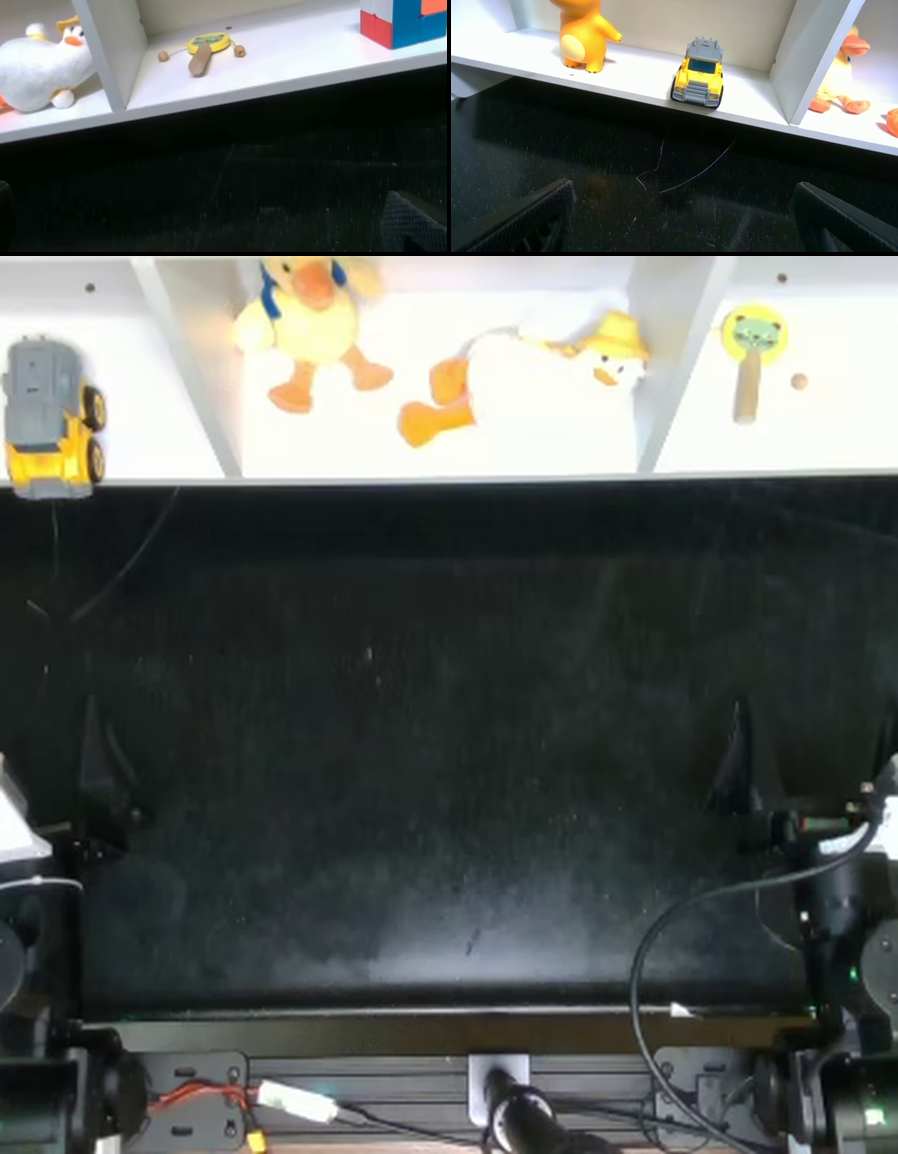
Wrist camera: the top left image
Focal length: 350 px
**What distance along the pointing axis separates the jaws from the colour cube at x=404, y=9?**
approximately 21.5 cm

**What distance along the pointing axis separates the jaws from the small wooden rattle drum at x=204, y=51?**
approximately 27.6 cm

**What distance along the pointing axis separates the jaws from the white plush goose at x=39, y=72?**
approximately 22.8 cm

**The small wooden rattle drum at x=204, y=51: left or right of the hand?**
right

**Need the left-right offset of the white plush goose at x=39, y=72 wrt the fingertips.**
left: 14.2 cm

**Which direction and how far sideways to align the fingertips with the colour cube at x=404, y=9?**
right: 18.6 cm

